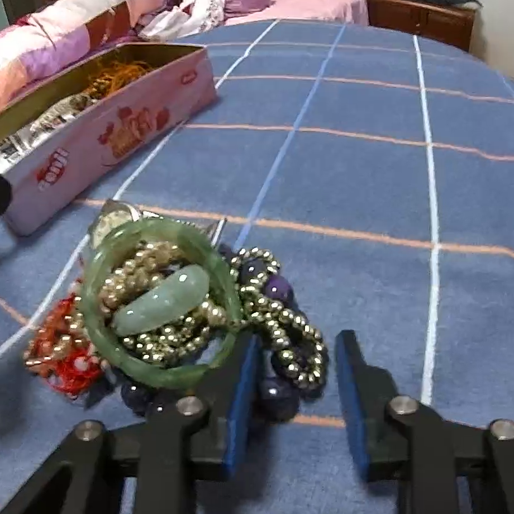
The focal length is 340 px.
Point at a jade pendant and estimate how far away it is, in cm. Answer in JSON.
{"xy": [182, 290], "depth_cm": 11.6}
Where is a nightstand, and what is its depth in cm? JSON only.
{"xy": [449, 25], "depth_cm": 121.4}
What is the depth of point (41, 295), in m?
0.15
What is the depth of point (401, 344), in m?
0.12
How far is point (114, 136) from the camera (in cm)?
20.3
